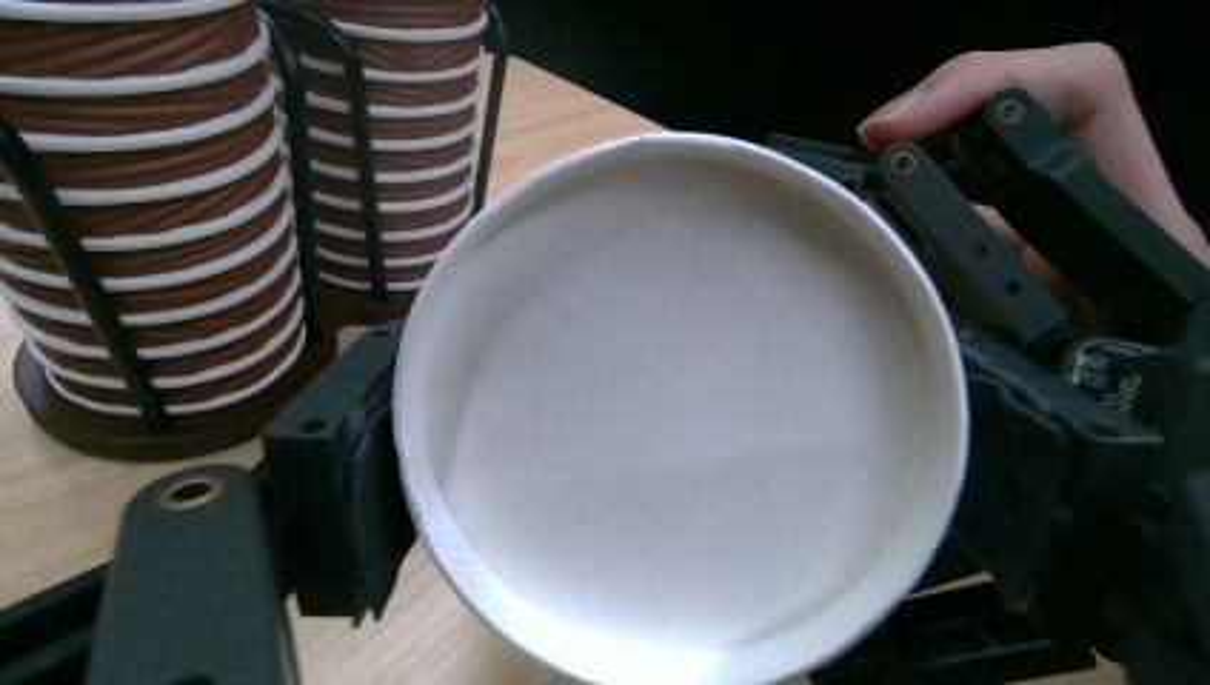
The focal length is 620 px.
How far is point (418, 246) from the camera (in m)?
0.28
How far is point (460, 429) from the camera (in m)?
0.08
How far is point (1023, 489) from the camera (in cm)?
7.4
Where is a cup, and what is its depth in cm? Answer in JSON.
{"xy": [672, 415], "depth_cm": 8.2}
